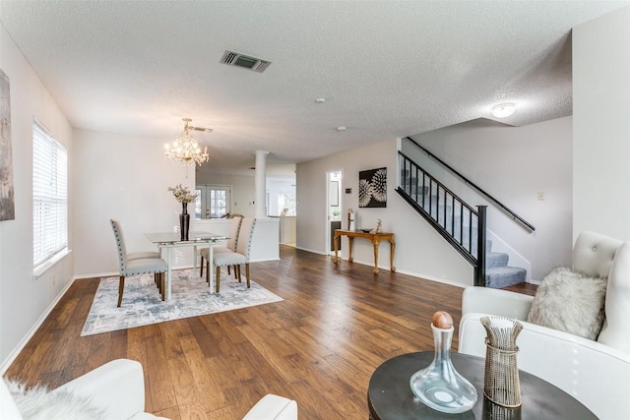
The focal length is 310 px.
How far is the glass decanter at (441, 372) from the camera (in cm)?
94.3
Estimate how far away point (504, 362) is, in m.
0.93
